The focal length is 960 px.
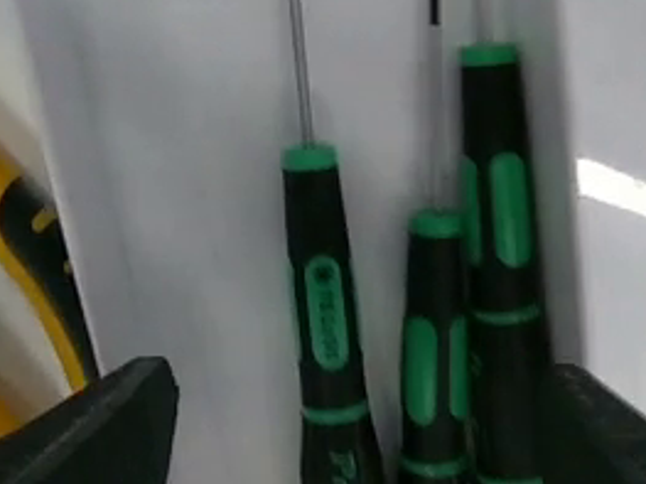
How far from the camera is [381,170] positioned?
0.178 m

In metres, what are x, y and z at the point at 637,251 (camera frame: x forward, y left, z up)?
(0.186, -0.062, -0.002)

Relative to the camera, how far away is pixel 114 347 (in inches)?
6.88

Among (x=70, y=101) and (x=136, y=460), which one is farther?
(x=70, y=101)

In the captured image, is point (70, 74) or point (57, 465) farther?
point (70, 74)

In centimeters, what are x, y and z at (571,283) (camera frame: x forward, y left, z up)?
(18.4, -4.8, -0.8)

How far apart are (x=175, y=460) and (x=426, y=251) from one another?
6.6cm

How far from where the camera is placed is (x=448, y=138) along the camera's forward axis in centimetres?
17.6

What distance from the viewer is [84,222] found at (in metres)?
0.174

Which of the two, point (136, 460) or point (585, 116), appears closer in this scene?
point (136, 460)

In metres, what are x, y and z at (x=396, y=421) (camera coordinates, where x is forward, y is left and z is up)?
(0.189, -0.015, -0.036)

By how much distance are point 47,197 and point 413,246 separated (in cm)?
6.6

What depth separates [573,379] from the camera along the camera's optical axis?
0.427 feet

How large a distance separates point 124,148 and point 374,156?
45 millimetres

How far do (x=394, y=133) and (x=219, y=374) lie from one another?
2.25 inches

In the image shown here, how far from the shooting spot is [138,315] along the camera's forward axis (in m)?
0.182

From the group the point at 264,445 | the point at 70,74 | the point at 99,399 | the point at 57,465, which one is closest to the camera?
the point at 57,465

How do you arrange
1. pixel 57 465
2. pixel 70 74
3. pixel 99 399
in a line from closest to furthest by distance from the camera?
pixel 57 465
pixel 99 399
pixel 70 74

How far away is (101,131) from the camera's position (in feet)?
0.567

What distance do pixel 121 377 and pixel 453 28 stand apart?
0.084 m

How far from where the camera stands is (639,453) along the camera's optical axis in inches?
3.93

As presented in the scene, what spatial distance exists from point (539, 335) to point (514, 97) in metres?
0.045

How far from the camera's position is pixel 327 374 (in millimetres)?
176
